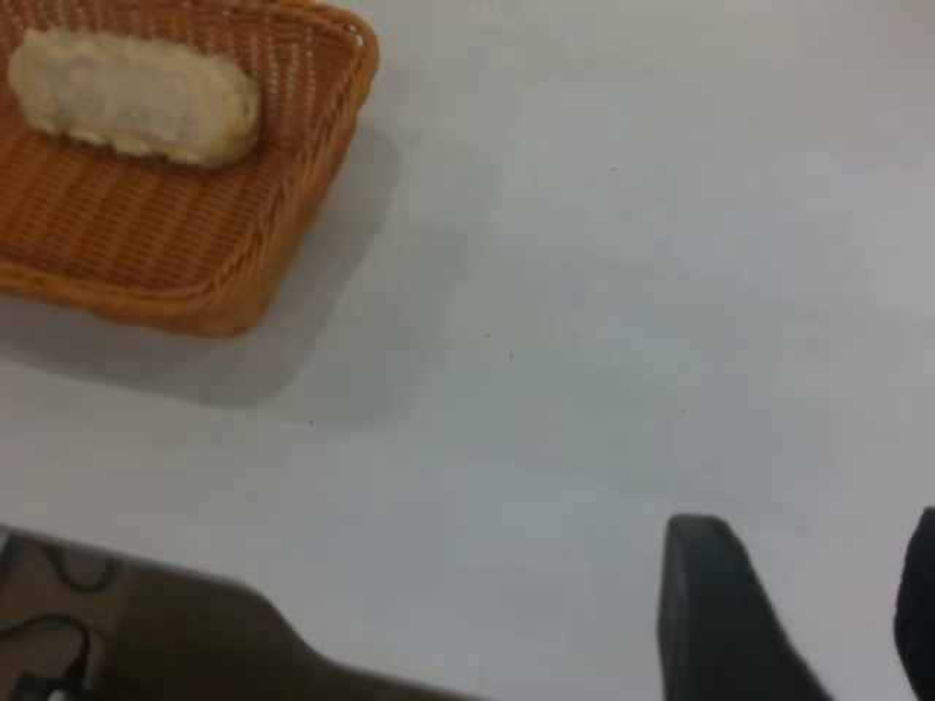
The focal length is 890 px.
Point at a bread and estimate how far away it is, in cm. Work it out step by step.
Position in the image: (133, 95)
Edge pixels: (124, 153), (143, 39)
Size in pixels = sqrt((143 - 124)^2 + (153 - 39)^2) = 116 px
Physical size: about 6.4 cm
Depth = focal length * physical size / size in pixels = 890 * 6.4 / 116 = 49.1 cm
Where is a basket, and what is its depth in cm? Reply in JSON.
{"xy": [176, 249], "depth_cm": 49.3}
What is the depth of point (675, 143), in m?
0.535
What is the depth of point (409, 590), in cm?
41.2
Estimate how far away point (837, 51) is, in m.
0.567
